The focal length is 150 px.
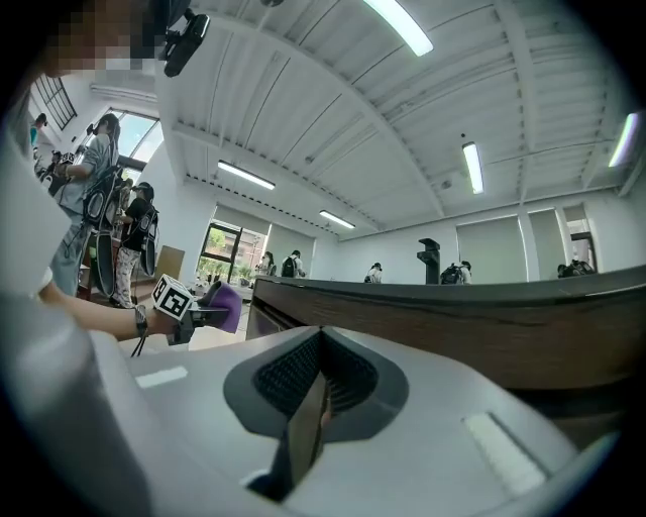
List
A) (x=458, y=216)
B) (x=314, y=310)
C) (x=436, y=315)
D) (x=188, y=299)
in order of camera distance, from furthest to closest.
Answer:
1. (x=458, y=216)
2. (x=188, y=299)
3. (x=314, y=310)
4. (x=436, y=315)

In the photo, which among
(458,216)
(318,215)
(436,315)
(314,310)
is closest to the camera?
(436,315)

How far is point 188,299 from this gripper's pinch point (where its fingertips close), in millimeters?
355

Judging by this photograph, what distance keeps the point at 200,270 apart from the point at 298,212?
10.900 feet

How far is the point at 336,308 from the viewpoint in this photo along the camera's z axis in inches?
6.85

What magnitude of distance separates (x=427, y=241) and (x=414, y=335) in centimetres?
44.4

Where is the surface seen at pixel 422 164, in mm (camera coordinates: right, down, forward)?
(1705, -1473, 2133)

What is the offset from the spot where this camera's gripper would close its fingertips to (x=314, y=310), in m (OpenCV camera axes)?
(-0.005, 0.031, 0.098)

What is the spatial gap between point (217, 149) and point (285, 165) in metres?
1.315

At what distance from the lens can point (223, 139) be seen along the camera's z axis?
82.39 inches

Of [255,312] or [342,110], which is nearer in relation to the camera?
[255,312]

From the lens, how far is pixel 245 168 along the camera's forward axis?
2.869m

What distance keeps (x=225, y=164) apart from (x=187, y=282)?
3188 mm

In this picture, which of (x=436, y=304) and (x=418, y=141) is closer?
(x=436, y=304)

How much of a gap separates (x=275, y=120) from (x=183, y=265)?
4.030 m

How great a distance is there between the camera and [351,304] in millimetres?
159

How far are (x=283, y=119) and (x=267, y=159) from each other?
96.1 centimetres

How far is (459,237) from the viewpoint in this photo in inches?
116.19

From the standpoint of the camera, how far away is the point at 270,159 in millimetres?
2601

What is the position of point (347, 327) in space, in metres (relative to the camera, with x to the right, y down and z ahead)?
(0.027, 0.084, 0.154)

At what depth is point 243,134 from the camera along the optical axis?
2049mm

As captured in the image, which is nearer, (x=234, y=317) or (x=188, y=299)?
(x=188, y=299)

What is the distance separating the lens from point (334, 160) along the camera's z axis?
2.481 meters

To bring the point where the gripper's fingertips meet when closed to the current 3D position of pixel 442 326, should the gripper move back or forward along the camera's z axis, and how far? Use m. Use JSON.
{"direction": "back", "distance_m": 0.019}

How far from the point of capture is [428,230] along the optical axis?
3.575 meters

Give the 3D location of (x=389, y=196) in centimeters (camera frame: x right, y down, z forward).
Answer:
(150.7, -122.2, 320.0)

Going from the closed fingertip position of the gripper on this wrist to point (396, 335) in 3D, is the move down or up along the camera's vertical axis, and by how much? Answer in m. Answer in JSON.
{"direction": "down", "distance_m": 0.020}
